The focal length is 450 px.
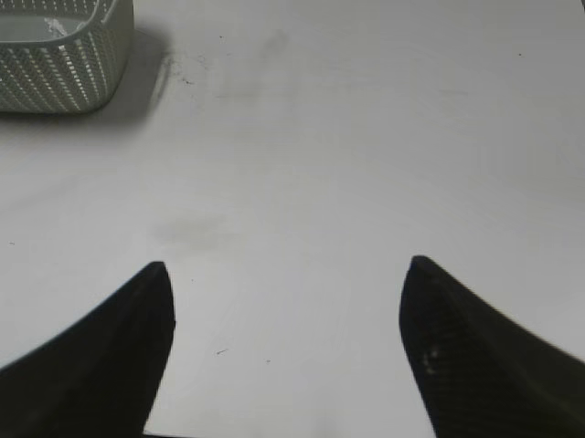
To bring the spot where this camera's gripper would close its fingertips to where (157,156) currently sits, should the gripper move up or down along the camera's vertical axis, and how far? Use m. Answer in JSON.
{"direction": "up", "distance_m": 0.063}

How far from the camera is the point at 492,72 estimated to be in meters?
0.434

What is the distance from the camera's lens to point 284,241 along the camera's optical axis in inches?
13.21

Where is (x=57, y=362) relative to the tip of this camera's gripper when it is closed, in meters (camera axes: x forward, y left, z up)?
(-0.047, 0.038, -0.001)

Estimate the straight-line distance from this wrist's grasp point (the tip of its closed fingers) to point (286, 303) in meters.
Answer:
0.196

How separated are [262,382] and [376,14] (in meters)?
0.379

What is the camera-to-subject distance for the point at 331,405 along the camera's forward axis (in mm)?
280

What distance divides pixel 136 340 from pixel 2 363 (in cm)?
25.3

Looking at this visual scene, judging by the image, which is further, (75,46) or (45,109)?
(45,109)

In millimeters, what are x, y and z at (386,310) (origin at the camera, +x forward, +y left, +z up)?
(311, -63, -75)

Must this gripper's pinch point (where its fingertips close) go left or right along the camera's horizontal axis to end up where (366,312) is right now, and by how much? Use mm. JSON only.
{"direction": "right", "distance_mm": 51}

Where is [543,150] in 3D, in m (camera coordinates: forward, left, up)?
(0.388, -0.214, 0.045)

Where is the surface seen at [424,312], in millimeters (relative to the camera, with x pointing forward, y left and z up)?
(104, -30, -26)

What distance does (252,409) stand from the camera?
0.277m

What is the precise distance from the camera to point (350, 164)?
1.225 ft

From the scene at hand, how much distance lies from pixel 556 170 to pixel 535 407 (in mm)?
371

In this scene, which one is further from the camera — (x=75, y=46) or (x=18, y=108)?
(x=18, y=108)

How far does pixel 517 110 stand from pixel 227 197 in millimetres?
274

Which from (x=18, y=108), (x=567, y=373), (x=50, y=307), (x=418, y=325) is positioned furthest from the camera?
(x=18, y=108)

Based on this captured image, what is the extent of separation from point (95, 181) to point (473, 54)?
1.212 feet

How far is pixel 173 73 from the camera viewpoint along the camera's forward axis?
41.9 cm

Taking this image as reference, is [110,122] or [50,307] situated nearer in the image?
[50,307]

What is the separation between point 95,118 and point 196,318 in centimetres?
20.3

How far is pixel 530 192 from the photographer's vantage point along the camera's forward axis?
365 mm

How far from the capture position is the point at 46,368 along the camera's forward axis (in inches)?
2.85

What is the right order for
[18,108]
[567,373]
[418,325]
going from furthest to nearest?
[18,108], [418,325], [567,373]

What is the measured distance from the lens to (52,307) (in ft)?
0.998
